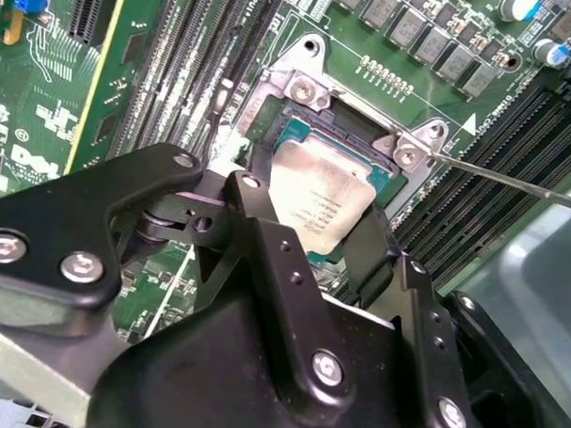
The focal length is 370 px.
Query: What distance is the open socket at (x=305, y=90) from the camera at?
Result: around 0.133 metres
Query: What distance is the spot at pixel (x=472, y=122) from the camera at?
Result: around 0.139 metres
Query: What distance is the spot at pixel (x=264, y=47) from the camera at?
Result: around 0.128 metres
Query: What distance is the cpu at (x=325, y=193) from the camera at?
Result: around 0.149 metres
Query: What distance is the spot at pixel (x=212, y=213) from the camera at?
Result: around 0.108 metres
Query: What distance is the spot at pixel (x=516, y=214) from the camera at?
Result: around 0.156 metres
